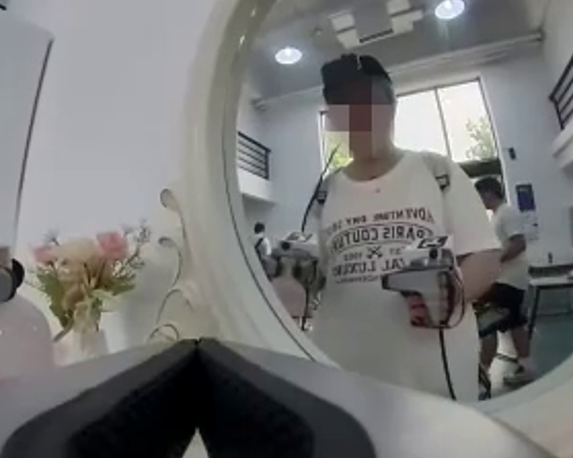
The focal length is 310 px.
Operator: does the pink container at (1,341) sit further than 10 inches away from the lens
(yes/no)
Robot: no
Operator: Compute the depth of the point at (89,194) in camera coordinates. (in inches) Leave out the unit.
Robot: 20
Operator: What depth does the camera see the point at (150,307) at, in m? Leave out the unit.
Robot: 0.38
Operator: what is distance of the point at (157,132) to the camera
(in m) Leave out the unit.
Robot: 0.42
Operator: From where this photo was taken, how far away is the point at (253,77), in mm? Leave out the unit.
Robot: 381
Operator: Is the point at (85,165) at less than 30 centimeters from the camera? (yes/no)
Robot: no
